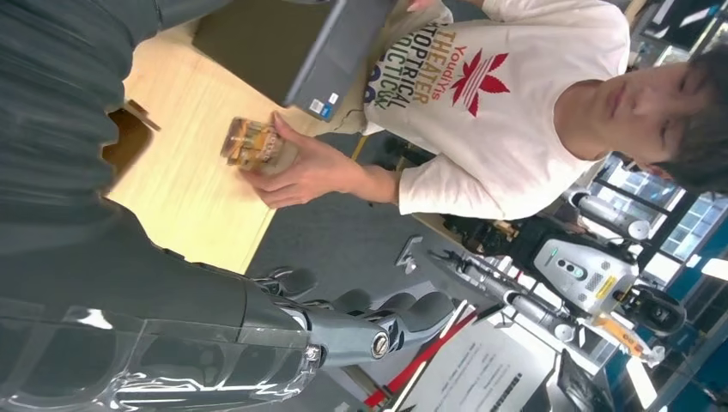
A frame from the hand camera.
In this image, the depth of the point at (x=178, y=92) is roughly 16 inches.
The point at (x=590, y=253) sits 71 inches from the camera.
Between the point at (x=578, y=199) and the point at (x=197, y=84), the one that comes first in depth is the point at (x=197, y=84).
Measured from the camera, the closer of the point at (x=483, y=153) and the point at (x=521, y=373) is the point at (x=483, y=153).
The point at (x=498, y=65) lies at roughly 28 inches from the camera.
